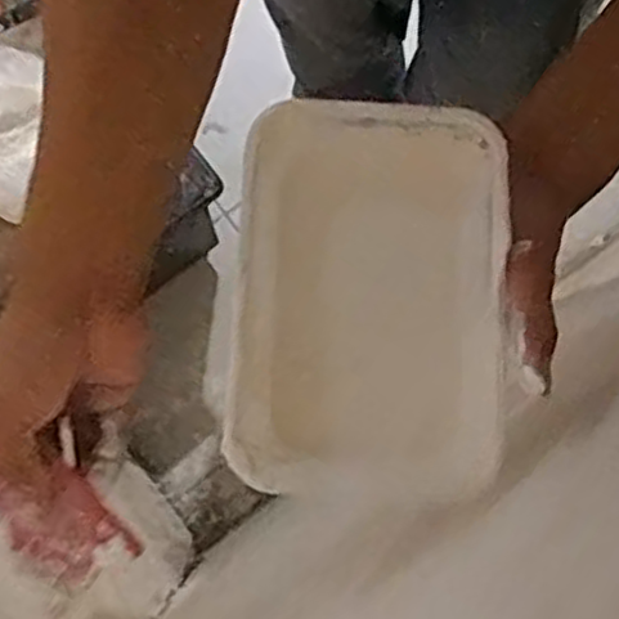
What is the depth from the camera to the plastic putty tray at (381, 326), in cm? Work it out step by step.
Edges: (363, 102), (366, 486)
Real span parallel to the image plane ~ 17.2 cm
Span in pixels = sqrt((366 - 363)**2 + (486 - 102)**2) = 384 px
Focal length ~ 850 px
Depth = focal length * real span / span in pixels = 850 * 17.2 / 384 = 38.1 cm
